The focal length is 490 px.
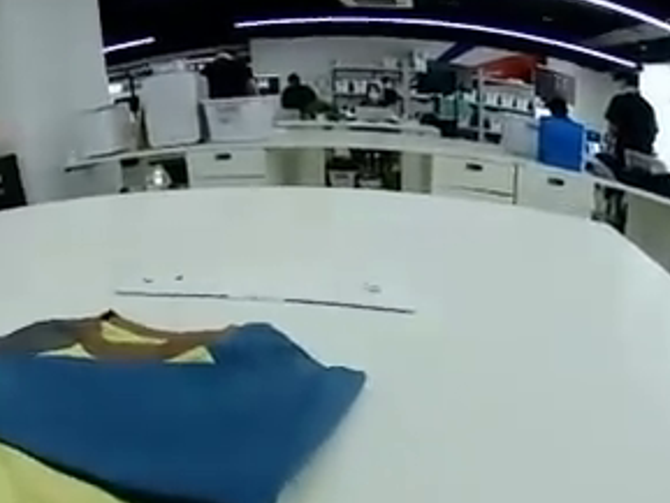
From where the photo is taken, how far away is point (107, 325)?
37.4 centimetres

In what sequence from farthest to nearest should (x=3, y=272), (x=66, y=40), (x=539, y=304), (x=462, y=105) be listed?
(x=462, y=105)
(x=66, y=40)
(x=3, y=272)
(x=539, y=304)

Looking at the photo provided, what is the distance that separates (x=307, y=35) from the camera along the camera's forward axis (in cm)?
611.7

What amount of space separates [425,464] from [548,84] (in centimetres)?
531.6

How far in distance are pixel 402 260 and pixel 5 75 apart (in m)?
2.641

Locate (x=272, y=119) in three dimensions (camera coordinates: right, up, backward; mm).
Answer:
(-291, 711, -2530)

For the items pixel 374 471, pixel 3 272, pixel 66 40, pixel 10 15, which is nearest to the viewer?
pixel 374 471

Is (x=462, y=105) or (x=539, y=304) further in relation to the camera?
(x=462, y=105)

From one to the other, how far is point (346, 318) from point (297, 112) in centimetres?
536.0

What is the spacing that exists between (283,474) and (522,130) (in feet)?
9.071

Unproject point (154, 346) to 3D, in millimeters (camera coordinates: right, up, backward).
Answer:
(-132, -67, -334)

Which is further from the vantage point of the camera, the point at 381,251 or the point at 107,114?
the point at 107,114

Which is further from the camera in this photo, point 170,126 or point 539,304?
point 170,126

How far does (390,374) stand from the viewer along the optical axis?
1.070 feet

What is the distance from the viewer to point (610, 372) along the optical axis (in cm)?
35.1

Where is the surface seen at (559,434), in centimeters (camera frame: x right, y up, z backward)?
(14.6, -9.9, -26.9)

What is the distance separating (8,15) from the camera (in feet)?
6.910

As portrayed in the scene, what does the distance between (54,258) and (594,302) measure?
0.690 meters

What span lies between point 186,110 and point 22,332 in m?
2.142

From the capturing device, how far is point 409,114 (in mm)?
5834

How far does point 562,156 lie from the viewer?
2.313 metres

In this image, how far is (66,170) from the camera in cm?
243.7

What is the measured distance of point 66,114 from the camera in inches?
103.77
